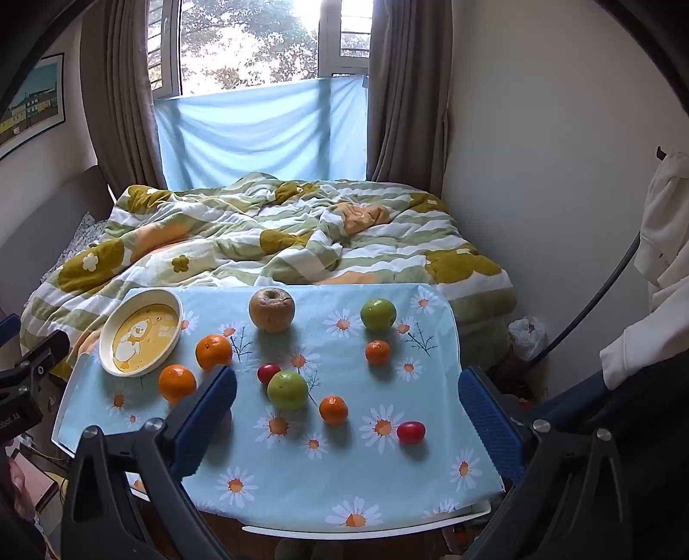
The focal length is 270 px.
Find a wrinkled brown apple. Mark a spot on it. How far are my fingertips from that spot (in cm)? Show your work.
Where the fingertips would meet: pixel (347, 367), depth ≈ 12.9 cm
Wrinkled brown apple: pixel (271, 306), depth ≈ 37.5 cm
Forward = object depth - fingertip depth = 37.5 - 12.9 = 24.6 cm
Right of the fingertips ≈ -10.8 cm
Down from the fingertips ≈ -1.9 cm
Distance = √(forward² + right² + down²) = √(24.6² + (-10.8)² + (-1.9)²) = 26.9 cm
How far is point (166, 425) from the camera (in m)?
0.06
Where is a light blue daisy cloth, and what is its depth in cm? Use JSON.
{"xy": [274, 469], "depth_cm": 26.1}
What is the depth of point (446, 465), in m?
0.27
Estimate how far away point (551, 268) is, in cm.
66.0
